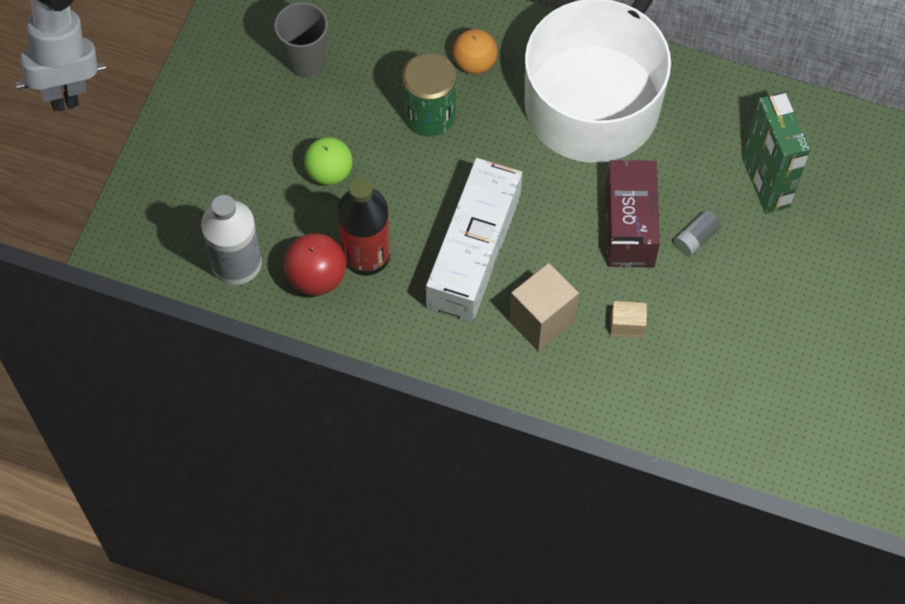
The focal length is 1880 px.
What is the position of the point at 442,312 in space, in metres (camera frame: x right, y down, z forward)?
(-0.014, 0.015, 2.549)

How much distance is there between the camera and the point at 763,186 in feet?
8.490

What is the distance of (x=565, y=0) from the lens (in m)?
3.180

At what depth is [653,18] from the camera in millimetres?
3137

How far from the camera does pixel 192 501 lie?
9.101 feet

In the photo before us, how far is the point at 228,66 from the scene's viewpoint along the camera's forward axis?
2717 millimetres

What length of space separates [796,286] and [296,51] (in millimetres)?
765

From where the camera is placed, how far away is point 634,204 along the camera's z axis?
2.541 meters

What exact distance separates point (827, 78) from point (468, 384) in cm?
98.2

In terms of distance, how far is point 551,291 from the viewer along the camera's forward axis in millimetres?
2464

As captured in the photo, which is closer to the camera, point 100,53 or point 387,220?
point 387,220

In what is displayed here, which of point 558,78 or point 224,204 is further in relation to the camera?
point 558,78

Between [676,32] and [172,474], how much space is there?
3.748 ft

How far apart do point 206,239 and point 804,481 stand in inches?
33.21

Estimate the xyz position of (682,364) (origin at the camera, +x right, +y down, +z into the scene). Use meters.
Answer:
(0.308, 0.084, 2.521)

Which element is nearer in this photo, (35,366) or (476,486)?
(476,486)

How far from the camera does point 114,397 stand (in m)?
2.462

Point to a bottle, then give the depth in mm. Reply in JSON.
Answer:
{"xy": [364, 228], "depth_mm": 2453}
